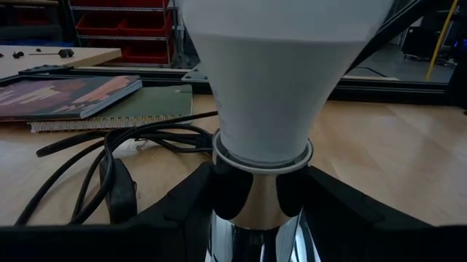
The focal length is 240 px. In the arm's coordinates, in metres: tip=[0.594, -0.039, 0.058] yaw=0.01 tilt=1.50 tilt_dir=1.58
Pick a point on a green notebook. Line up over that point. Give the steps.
Green notebook: pixel (156, 104)
Going straight down, the gripper lands at: (248, 259)
Error right in the picture ≈ -0.111 m
Error up in the picture ≈ 0.198 m
Picture right, in the arm's axes = (cos(yaw), sin(yaw)) = (cos(0.01), sin(0.01)) = (1.000, 0.010)
Picture up, in the arm's axes = (-sin(yaw), cos(yaw)) = (-0.010, 1.000)
Move = error right × picture right + error up × picture up = -0.111 × (1.000, 0.010) + 0.198 × (-0.010, 1.000) = (-0.113, 0.197) m
New position = tip + move = (0.594, -0.039) + (-0.113, 0.197) = (0.481, 0.158) m
Distance to move = √((-0.113)² + 0.197²) = 0.227 m
Already lined up (within 0.02 m)? 0.227 ≥ 0.02, so no
